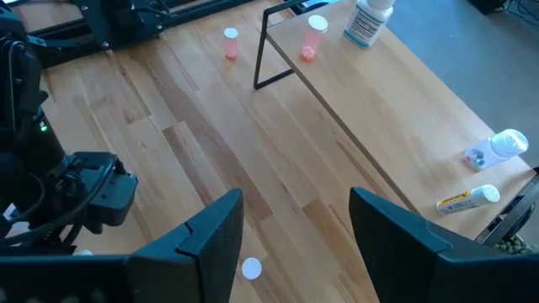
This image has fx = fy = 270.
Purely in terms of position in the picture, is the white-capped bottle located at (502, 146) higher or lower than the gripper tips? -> Higher.
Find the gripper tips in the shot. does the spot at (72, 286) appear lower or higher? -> Lower.
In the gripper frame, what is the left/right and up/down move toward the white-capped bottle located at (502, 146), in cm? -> 26.7 centimeters to the right, 5.4 centimeters down.
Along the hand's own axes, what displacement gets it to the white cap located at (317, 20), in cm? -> 4.8 centimeters to the right, 9.6 centimeters up, 33.1 centimeters forward.
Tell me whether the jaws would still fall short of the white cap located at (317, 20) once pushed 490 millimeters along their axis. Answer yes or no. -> No.
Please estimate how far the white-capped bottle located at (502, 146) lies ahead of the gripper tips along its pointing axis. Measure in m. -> Around 0.216 meters.
